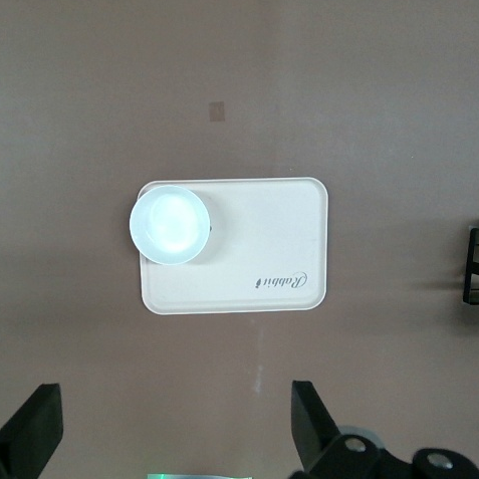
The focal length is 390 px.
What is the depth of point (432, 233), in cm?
64.6
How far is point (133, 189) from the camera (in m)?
0.624
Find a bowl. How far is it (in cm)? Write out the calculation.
Location: (170, 223)
Opposite edges: (130, 224), (209, 224)
Size in the image = 209 - 130 = 79 px
True size ≈ 12.0 cm
Distance from the camera = focal length × true size / size in the image = 390 × 12.0 / 79 = 59.2 cm
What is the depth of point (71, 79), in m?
0.598
